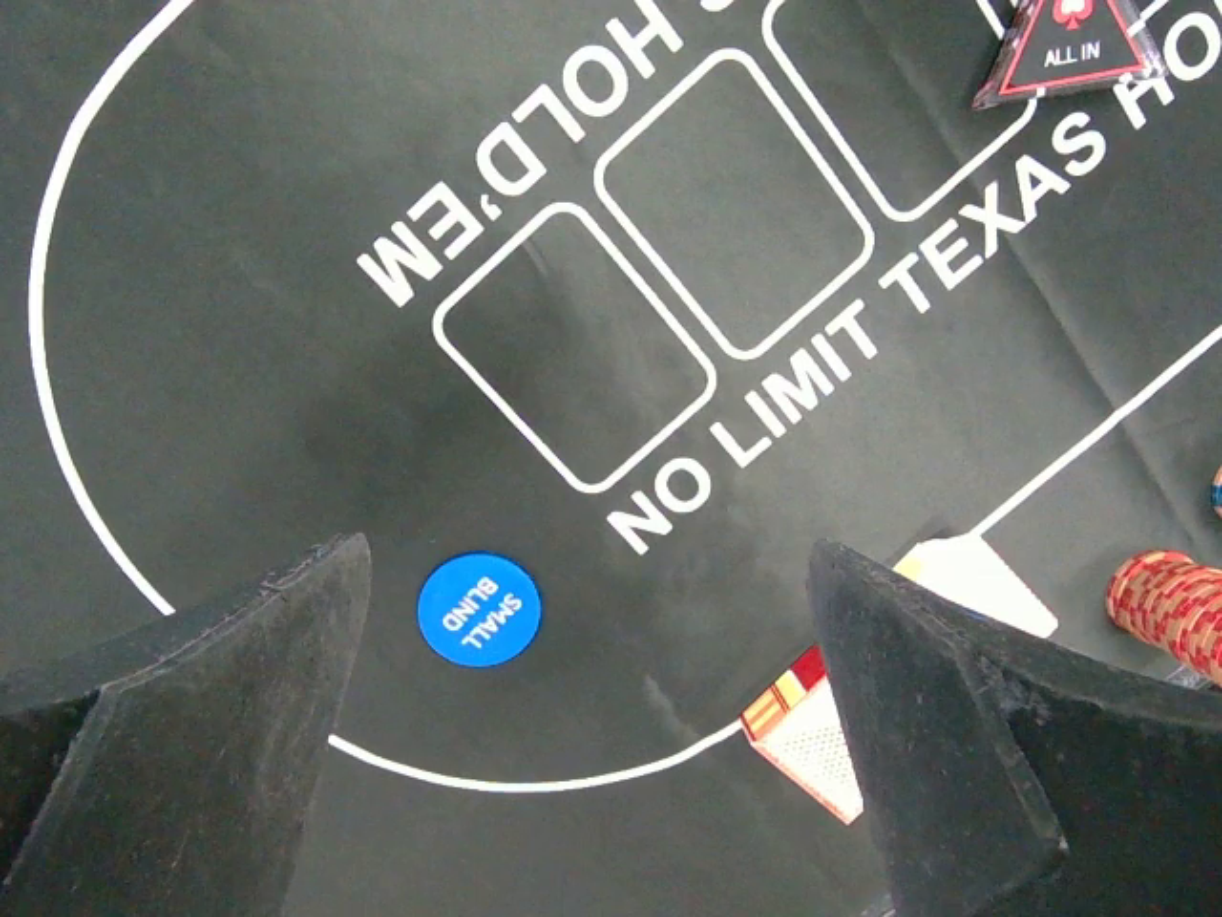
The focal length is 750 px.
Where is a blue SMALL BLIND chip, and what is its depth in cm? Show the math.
Location: (478, 612)
Endpoints: (417, 610), (543, 610)
Apparent span = 543 - 417 = 126 px
Real span ~ 5.0 cm
Distance from the camera = focal length * real span / apparent span = 750 * 5.0 / 126 = 29.8 cm
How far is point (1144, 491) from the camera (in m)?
0.325
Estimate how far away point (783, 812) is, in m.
0.349
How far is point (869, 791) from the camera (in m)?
0.119
